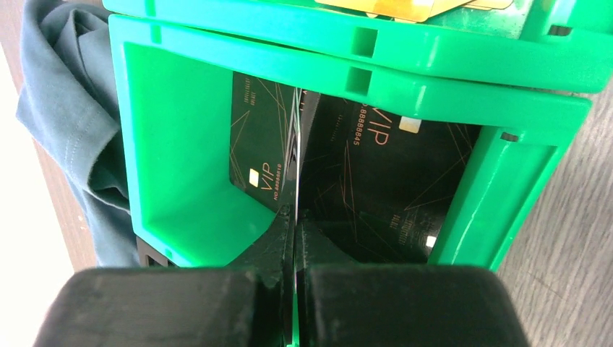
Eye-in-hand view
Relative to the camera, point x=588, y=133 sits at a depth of 11.8 cm.
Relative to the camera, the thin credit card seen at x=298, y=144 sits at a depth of 16.6 cm.
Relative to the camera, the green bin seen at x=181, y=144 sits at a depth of 18.0 cm.
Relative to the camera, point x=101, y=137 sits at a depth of 19.8 cm.
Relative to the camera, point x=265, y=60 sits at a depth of 9.4 cm.
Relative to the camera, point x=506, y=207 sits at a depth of 10.8 cm.
